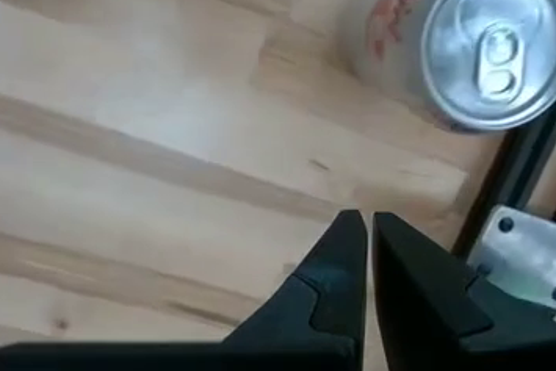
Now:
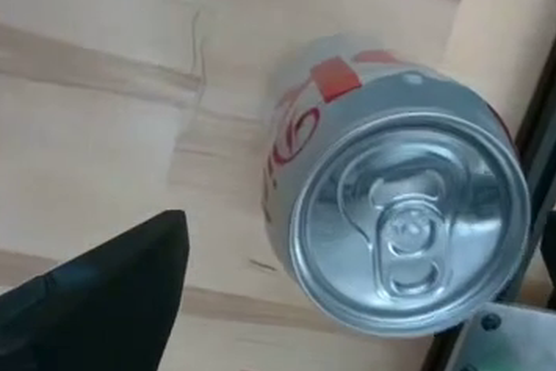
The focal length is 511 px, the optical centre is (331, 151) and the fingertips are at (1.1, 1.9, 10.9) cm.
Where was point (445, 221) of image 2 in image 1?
[523, 42]
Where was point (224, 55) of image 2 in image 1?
out of view
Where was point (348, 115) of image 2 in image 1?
out of view
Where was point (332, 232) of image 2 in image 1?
[448, 46]
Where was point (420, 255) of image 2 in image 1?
[505, 67]
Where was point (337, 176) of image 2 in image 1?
[455, 3]
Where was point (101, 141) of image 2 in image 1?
[202, 39]
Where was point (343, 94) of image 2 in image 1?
out of view
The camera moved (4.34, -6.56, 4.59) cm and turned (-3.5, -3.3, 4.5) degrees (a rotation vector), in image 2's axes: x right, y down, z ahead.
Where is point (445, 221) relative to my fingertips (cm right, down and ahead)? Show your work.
Match in image 1: (523, 42)
Lens distortion: small
Corrected for the turn = (523, 42) rotated by (3.5, 3.3, -4.5) degrees = (550, -11)
Disparity in y = -11 - 221 = -232 px
Pixels from centre = -11 - 151 = -162 px
Depth = (focal length * move down - pixels from centre * move ahead) / disparity = (511 * (-6.56) - (-162) * 4.59) / (-232) = (-3352.16 - (-743.58)) / (-232) = -2608.58 / (-232) = 11.2 cm
Right of the camera = (x - centre x) * depth / focal length = (445 - 331) * 11.2 / 511 = 2.5 cm
Down from the camera = (y - centre y) * depth / focal length = (221 - 151) * 11.2 / 511 = 1.5 cm
From the fingertips = (right, down, depth) - fingertips = (2.5, 1.5, 11.2) - (1.1, 1.9, 10.9) = (1.4, -0.4, 0.3) cm
Between the fingers? yes
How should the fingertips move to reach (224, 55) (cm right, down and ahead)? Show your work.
Match in image 1: out of view, so can't triangulate
Estimated depth ≈ 21.6 cm
Right of the camera = (x - centre x) * depth / focal length = (224 - 331) * 21.6 / 511 = -4.5 cm
Down from the camera = (y - centre y) * depth / focal length = (55 - 151) * 21.6 / 511 = -4.1 cm
From the fingertips = (right, down, depth) - fingertips = (-4.5, -4.1, 21.6) - (1.1, 1.9, 10.9) = (-5.6, -6.0, 10.7) cm
Between the fingers? no
